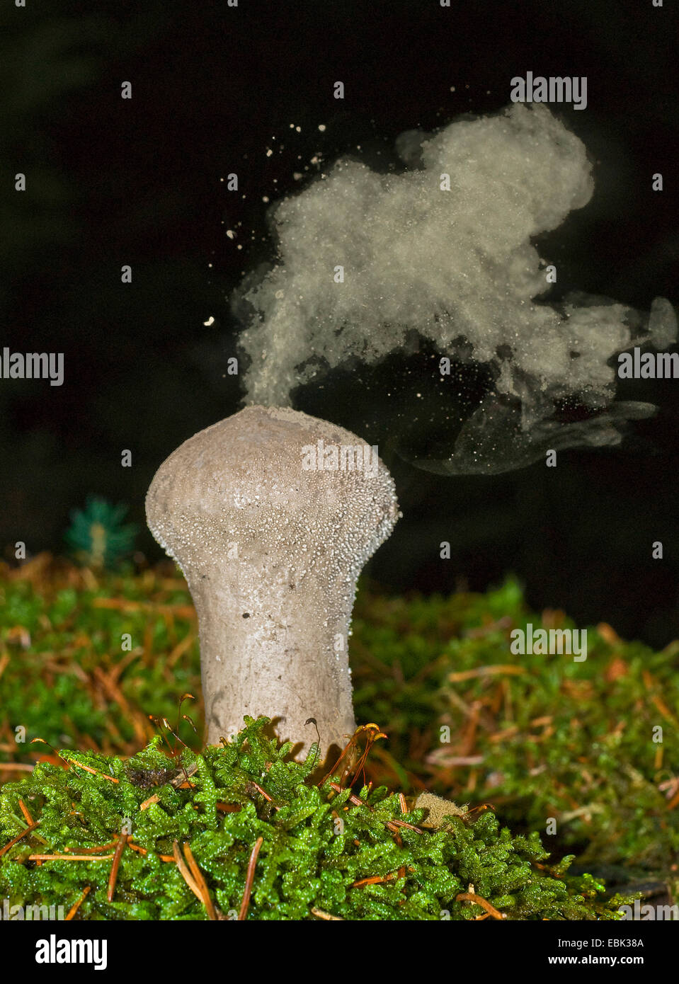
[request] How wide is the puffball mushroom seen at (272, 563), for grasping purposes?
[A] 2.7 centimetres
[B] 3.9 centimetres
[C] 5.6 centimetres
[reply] B
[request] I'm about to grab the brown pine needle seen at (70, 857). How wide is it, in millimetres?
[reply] 1 millimetre
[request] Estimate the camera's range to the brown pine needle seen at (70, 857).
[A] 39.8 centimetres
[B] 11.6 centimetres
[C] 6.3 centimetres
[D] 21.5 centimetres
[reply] D
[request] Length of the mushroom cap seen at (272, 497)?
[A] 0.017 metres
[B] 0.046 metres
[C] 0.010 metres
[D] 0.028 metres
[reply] B
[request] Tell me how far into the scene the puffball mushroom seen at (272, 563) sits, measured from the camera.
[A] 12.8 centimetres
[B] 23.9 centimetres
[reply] B
